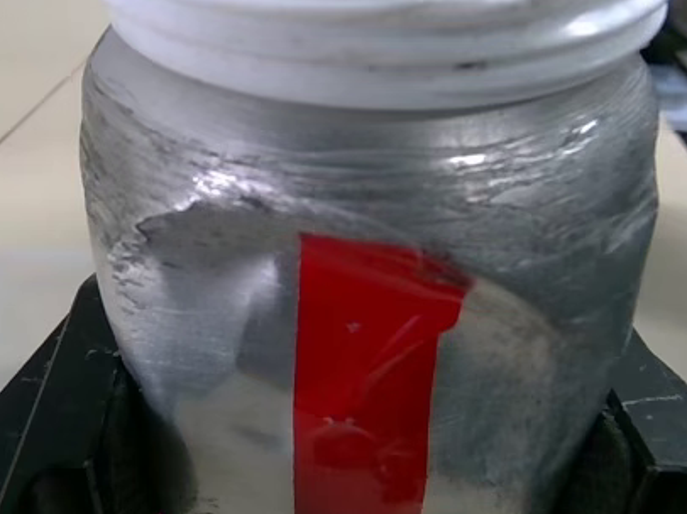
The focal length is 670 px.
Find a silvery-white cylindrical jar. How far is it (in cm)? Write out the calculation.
Pixel: (352, 435)
Opposite edges: (93, 242), (647, 242)
Span in pixels = 647 − 93 = 554 px
Physical span ≈ 4.9 cm
Depth = focal length × physical span ÷ span in pixels = 670 × 4.9 ÷ 554 = 5.9 cm
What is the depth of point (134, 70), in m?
0.06
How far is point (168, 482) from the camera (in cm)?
6.9
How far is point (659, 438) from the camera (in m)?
0.06
